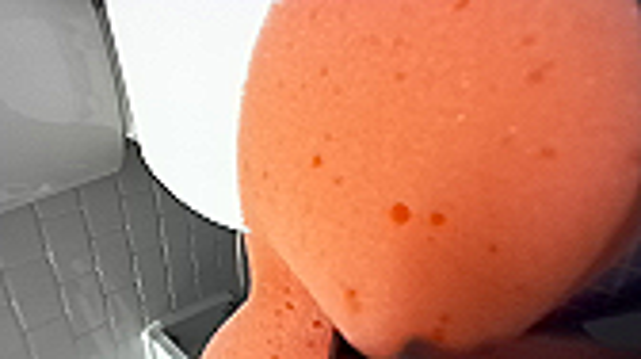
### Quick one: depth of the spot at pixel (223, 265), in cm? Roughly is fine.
108 centimeters

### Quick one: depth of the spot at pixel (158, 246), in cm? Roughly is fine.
89 centimeters

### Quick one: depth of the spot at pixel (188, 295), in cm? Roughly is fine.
101 centimeters

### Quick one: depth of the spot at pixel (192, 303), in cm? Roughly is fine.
102 centimeters

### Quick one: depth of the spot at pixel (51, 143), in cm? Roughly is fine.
51 centimeters

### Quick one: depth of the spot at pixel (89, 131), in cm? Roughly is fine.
54 centimeters

